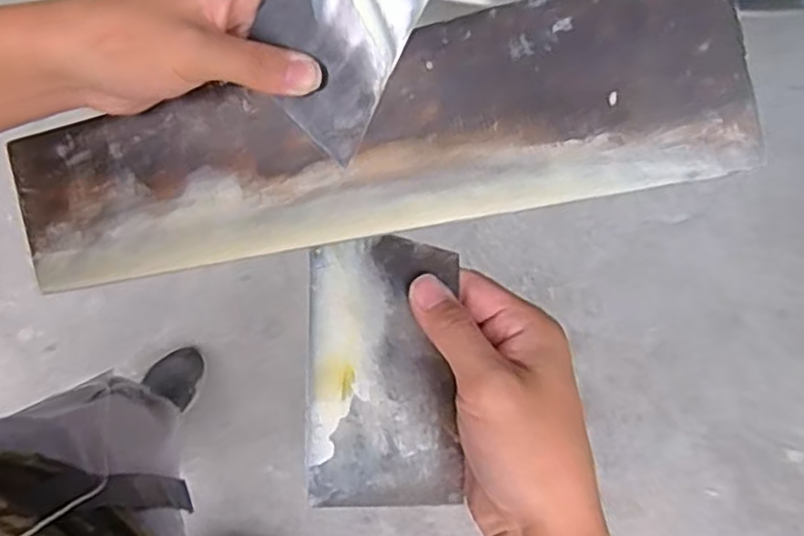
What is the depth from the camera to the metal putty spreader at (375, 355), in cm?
34.5
